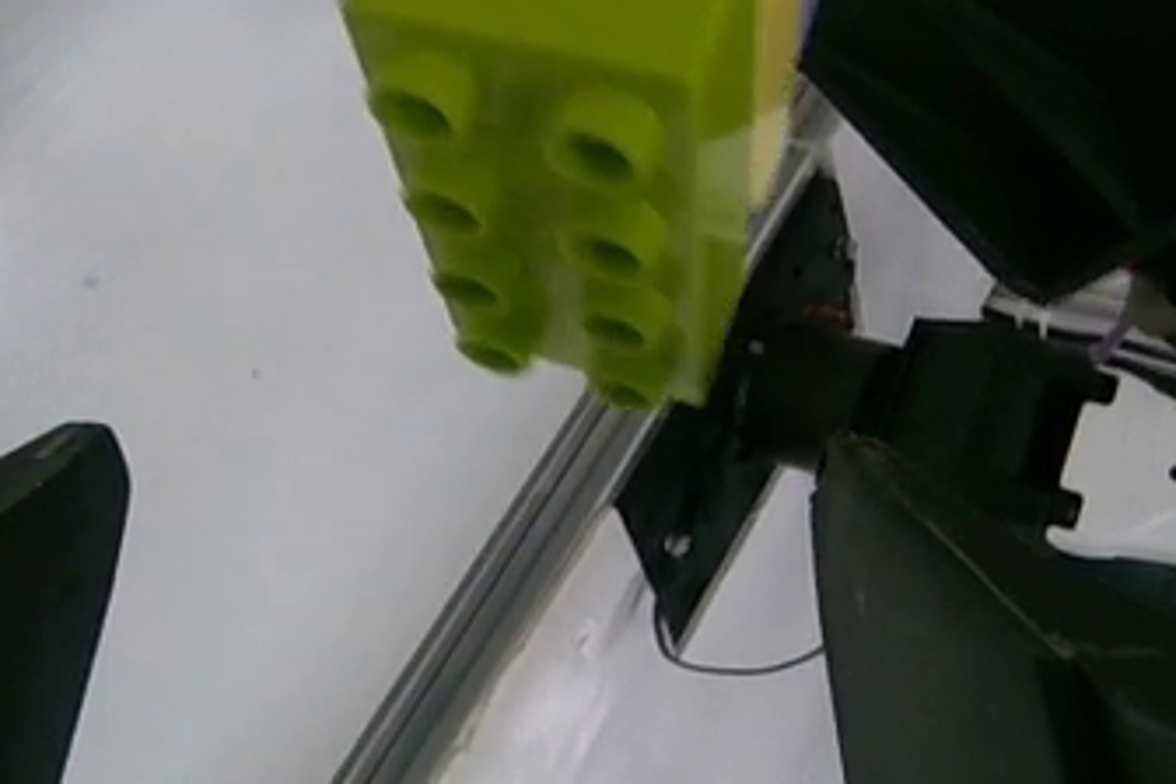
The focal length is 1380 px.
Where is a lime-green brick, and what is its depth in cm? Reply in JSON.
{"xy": [551, 15], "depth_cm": 11.2}
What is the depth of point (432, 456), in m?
0.443
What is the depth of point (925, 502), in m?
0.118
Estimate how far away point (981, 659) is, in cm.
9.1
